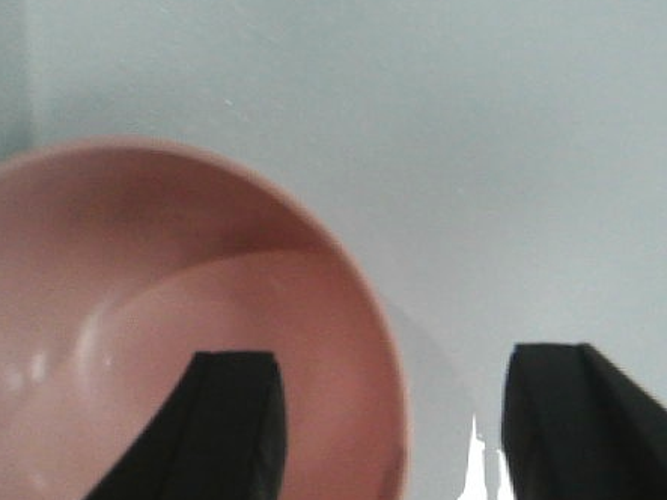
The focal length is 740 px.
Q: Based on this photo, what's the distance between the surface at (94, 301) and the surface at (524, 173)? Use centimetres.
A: 12.8 centimeters.
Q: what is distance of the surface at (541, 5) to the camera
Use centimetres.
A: 21.3 centimeters.
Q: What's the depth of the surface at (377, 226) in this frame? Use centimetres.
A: 22.0 centimeters.
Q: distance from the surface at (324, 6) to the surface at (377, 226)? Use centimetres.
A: 6.7 centimeters.
